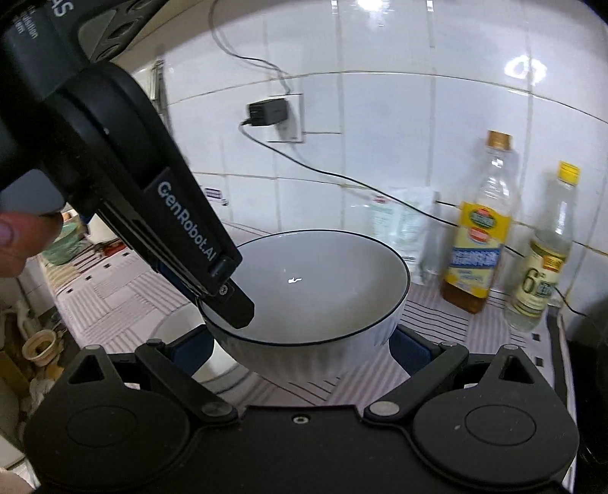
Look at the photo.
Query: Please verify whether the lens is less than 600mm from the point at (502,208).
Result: yes
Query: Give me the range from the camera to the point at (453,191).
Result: roughly 380mm
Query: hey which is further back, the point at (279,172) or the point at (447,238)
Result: the point at (279,172)
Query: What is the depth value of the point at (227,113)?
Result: roughly 543mm
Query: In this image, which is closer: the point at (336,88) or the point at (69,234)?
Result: the point at (336,88)
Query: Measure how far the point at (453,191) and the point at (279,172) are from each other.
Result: roughly 332mm
